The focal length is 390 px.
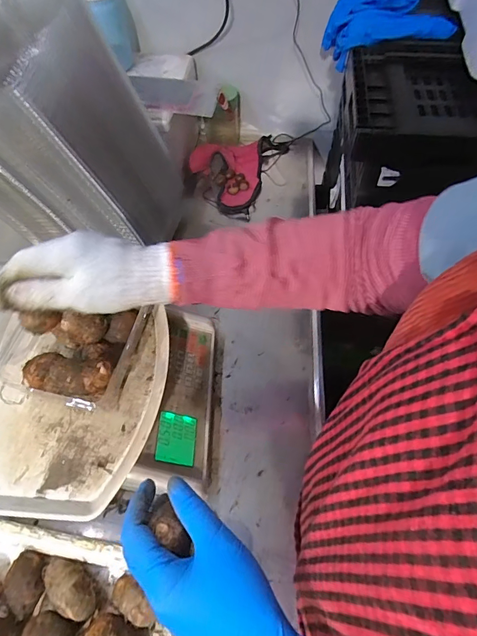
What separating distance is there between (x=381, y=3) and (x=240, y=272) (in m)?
0.554

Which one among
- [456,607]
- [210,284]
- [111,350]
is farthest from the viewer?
[111,350]

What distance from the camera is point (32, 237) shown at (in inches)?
25.87

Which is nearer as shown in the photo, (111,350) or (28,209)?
(111,350)

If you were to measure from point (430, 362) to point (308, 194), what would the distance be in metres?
0.641

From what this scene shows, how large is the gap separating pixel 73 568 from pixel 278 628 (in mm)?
275

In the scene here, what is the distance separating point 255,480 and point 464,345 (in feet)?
1.193

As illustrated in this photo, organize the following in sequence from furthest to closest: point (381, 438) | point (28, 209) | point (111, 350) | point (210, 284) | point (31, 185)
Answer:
point (28, 209), point (31, 185), point (111, 350), point (210, 284), point (381, 438)

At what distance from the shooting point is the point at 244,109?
2.822 ft

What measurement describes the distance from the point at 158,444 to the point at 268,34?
2.559 feet

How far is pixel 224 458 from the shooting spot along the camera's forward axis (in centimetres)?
53.0

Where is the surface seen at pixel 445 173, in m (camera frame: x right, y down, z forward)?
(0.239, -0.172, 0.456)

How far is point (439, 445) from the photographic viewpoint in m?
0.215

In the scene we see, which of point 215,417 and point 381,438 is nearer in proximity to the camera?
point 381,438

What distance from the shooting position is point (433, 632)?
0.190 m

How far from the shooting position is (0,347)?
18.86 inches

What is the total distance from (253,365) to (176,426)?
0.519 feet

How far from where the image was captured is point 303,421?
1.840 ft

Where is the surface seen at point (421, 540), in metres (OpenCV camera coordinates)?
(0.085, 0.103, 0.202)

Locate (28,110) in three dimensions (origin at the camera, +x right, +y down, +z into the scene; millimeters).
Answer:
(-220, -218, 369)

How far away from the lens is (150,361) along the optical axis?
18.62 inches

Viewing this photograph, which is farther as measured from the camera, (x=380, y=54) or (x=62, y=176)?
(x=380, y=54)

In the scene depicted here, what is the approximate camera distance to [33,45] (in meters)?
0.467
